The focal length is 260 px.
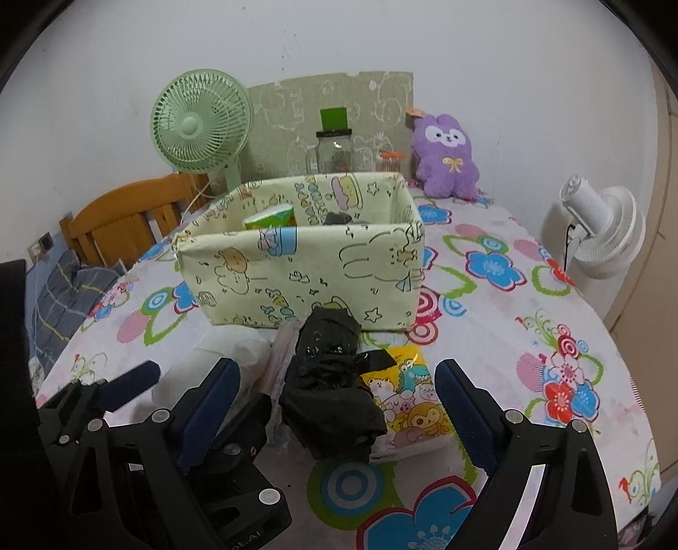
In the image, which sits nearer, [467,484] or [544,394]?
[467,484]

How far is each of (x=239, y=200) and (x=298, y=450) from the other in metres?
0.262

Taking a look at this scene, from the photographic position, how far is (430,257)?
0.301 m

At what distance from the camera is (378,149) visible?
558mm

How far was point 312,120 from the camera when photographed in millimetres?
524

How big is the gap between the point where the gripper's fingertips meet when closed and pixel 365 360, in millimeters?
43

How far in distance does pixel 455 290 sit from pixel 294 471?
0.218m

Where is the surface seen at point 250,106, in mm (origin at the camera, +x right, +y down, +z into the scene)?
(-151, -320, 354)

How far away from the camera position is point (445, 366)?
0.102 m

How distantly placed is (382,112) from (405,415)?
61.1 centimetres

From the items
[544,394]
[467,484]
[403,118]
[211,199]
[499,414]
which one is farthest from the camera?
[211,199]

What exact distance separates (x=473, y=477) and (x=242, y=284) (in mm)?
212

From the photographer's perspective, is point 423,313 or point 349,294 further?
point 423,313

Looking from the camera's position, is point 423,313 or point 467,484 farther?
point 423,313

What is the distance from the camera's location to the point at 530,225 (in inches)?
24.04

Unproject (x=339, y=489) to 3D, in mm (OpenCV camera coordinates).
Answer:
(2, 116, 119)

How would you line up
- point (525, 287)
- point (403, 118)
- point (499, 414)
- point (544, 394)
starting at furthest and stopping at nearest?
point (403, 118) > point (525, 287) > point (544, 394) > point (499, 414)

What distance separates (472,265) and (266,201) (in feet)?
0.852

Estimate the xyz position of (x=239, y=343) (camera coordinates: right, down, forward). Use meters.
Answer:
(-0.063, 0.035, 0.158)

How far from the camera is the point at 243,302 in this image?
8.17 inches

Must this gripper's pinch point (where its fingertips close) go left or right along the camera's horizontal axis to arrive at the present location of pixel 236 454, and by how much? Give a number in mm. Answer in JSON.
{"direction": "left", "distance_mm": 38}

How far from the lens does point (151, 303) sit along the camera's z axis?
0.925 feet

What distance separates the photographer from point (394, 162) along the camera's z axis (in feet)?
1.614

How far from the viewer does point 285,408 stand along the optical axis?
0.119 metres

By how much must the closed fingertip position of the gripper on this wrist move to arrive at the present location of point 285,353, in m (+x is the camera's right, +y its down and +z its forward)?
(-0.037, 0.008, 0.045)

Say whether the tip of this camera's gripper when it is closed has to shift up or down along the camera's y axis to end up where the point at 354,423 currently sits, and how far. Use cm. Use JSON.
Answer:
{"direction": "down", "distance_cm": 2.5}
